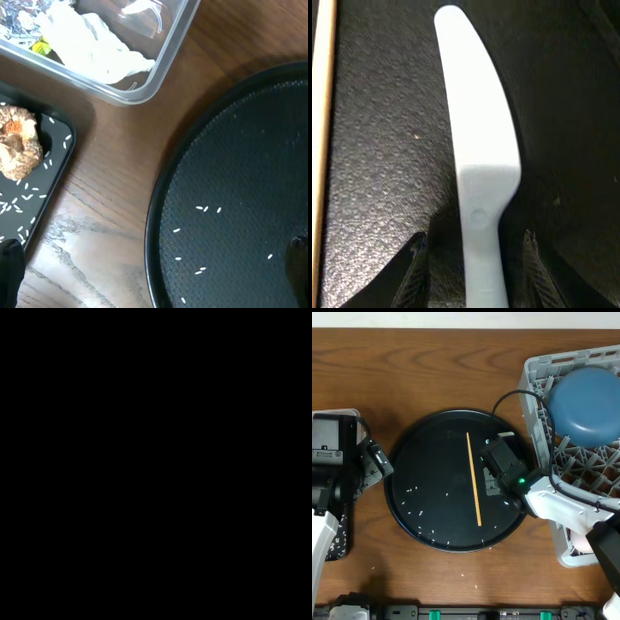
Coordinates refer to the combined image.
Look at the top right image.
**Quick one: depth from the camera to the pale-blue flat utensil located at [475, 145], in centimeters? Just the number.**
9.9

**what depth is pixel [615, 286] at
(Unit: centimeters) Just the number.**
9.4

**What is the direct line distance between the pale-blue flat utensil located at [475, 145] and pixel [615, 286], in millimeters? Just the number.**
69

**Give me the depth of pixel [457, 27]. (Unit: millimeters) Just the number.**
105

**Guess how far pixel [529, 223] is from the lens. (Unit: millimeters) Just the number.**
98

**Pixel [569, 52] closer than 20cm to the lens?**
Yes

